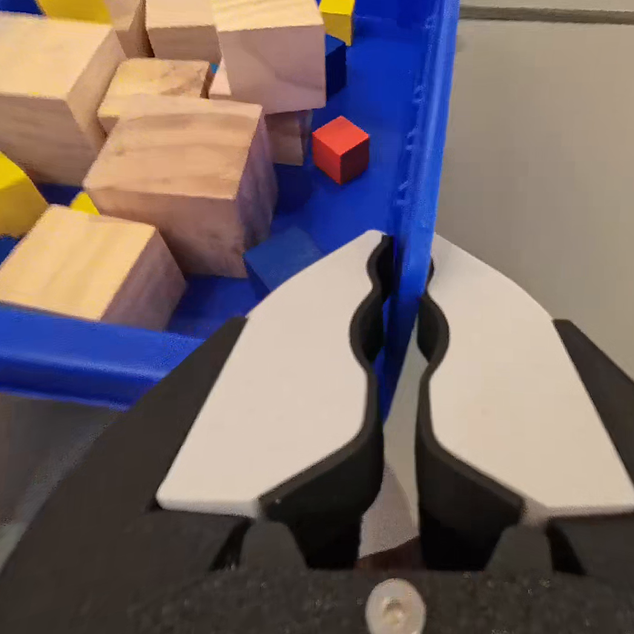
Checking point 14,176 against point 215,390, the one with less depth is point 215,390.
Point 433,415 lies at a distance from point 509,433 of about 0.012 meters.
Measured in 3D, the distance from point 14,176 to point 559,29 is 0.387 meters.
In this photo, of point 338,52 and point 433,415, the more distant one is point 338,52.
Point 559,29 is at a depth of 0.350 meters.
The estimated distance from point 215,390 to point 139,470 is 0.016 meters.
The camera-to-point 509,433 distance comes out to 0.070 meters.
